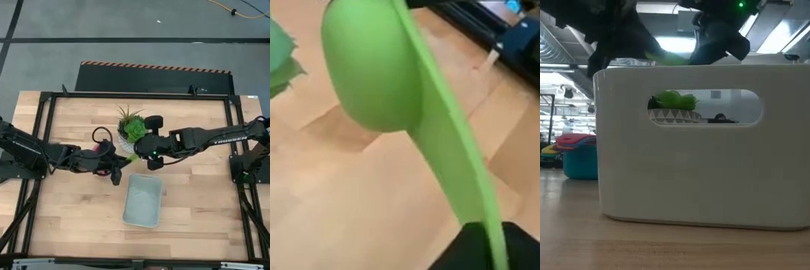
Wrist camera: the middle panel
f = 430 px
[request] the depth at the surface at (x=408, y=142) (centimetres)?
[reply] About 40.3 cm.
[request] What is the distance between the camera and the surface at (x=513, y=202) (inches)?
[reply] Somewhere near 15.8 in.
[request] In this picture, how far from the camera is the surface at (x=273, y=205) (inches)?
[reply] Estimated at 12.1 in.
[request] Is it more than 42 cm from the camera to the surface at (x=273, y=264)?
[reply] No
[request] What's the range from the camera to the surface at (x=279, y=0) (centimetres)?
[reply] I'd say 48.3 cm.
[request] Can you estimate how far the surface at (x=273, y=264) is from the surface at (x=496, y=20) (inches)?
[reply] They're about 18.8 in apart.
